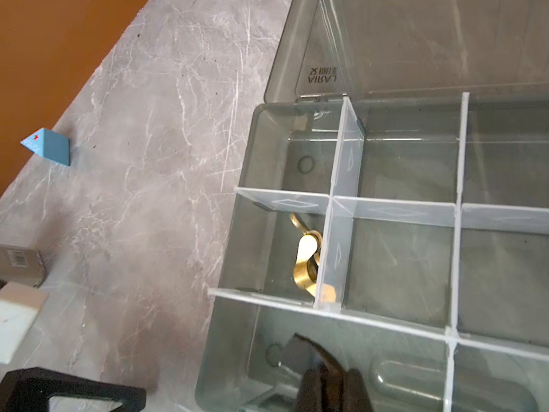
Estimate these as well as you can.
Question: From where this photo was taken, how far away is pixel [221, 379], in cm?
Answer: roughly 22.8 cm

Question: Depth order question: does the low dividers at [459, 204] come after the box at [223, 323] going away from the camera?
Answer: no

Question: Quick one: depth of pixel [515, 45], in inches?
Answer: roughly 8.1 in

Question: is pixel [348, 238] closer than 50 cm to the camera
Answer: yes

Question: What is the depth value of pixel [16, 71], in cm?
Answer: roughly 44.1 cm

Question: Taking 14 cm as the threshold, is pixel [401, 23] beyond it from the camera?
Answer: yes

